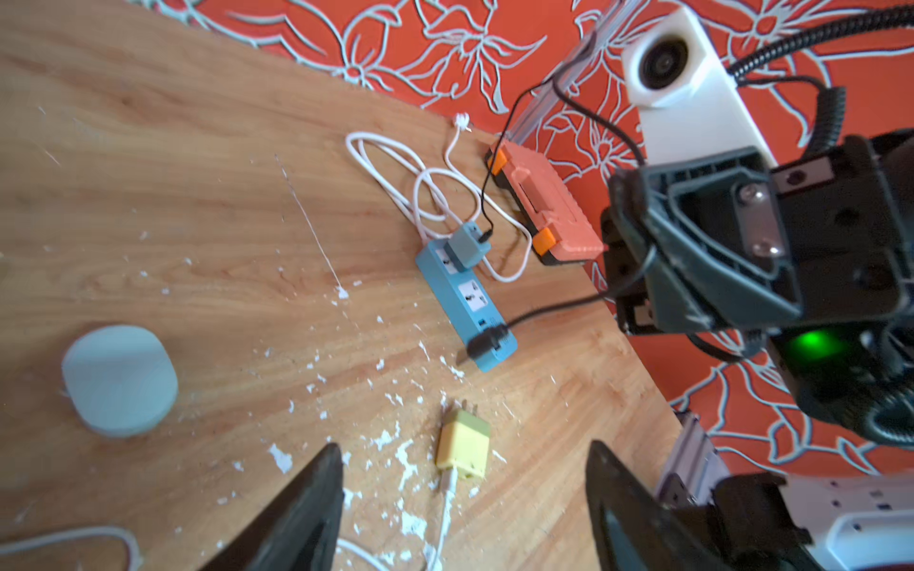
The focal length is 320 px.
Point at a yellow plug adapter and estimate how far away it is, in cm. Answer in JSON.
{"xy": [461, 443], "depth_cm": 28.0}
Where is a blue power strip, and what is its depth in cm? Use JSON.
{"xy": [458, 290], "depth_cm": 37.7}
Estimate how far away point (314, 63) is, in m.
0.52
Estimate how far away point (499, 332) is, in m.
0.36
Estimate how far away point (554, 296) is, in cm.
56.3
